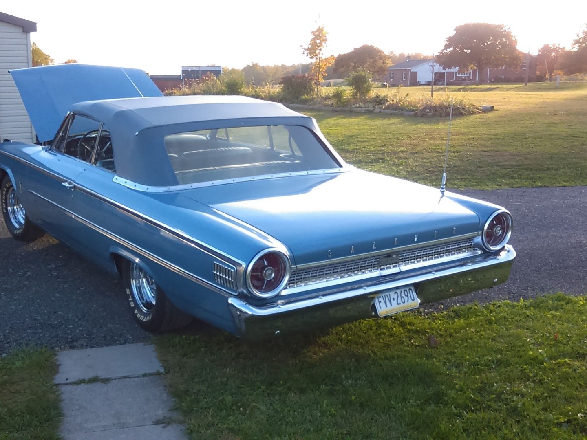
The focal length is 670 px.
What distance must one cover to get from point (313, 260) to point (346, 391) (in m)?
0.77

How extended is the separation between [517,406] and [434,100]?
17646 millimetres

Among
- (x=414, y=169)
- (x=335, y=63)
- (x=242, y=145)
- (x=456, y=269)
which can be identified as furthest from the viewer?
(x=335, y=63)

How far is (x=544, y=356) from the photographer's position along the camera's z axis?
157 inches

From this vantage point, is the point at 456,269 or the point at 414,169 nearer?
the point at 456,269

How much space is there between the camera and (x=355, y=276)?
3.65 m

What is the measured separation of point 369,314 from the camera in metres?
3.66

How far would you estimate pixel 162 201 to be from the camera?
399cm

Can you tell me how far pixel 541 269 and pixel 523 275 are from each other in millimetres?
276

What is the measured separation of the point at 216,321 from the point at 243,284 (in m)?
0.39

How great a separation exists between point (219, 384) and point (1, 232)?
14.2 feet

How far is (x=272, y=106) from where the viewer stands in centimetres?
519

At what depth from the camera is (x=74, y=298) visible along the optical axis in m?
5.03

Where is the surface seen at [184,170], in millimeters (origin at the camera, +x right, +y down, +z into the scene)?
(-720, -327, 4374)

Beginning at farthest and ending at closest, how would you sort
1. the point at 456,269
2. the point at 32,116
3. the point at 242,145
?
the point at 32,116 > the point at 242,145 > the point at 456,269

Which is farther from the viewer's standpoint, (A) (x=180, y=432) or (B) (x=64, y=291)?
(B) (x=64, y=291)

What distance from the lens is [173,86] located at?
111ft

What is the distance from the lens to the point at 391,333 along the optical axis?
14.6 ft

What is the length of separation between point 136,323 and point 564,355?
8.98 feet

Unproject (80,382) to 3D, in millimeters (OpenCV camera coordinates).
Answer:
(-1201, 918, 3717)

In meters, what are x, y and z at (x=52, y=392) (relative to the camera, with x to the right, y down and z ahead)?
(-1.30, 0.93, 3.56)

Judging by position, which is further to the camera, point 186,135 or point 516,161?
point 516,161

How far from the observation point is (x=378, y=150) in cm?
1301
